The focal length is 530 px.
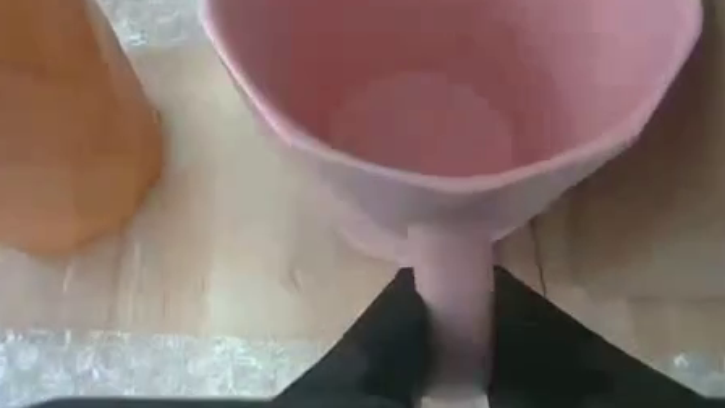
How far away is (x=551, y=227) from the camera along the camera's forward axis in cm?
17.6

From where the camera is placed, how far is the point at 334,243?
17.8 cm

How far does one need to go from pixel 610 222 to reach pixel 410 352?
0.416 feet

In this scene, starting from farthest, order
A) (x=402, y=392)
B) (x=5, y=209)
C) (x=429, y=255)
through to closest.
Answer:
(x=5, y=209) > (x=429, y=255) > (x=402, y=392)

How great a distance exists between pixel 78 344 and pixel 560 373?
159mm

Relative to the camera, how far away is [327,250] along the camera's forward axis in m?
0.177

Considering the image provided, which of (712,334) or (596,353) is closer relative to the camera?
(596,353)

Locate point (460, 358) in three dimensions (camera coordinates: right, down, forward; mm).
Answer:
(16, 25, 85)

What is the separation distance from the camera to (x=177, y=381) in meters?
0.166

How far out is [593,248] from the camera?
0.172m

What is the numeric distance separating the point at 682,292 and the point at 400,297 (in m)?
0.127

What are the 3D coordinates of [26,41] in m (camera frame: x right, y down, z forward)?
(-0.070, -0.034, 0.113)

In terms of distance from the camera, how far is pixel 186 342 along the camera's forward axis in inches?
6.68

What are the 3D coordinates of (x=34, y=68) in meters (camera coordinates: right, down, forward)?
(-0.072, -0.030, 0.118)

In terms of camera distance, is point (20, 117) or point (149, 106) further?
point (149, 106)

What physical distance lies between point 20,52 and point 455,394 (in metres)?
0.111

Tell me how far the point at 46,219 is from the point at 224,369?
6.8 cm

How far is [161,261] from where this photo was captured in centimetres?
17.8

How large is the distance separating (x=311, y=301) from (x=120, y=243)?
0.068 metres

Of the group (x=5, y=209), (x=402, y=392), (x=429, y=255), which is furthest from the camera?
(x=5, y=209)

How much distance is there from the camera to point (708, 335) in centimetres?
16.3

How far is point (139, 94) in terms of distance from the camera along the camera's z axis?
0.174 metres

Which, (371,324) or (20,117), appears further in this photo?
(20,117)
